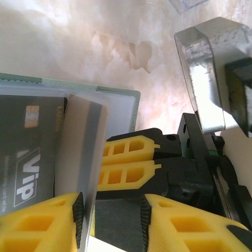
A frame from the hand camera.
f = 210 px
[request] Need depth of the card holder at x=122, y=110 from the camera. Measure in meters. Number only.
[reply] 0.176
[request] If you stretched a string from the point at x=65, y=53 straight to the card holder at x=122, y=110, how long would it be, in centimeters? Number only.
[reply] 7.1
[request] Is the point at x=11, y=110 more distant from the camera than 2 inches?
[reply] Yes.
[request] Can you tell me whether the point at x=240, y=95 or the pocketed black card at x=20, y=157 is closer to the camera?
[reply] point at x=240, y=95
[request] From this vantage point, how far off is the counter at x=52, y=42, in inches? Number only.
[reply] 4.4
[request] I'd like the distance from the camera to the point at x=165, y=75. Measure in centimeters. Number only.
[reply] 23.7
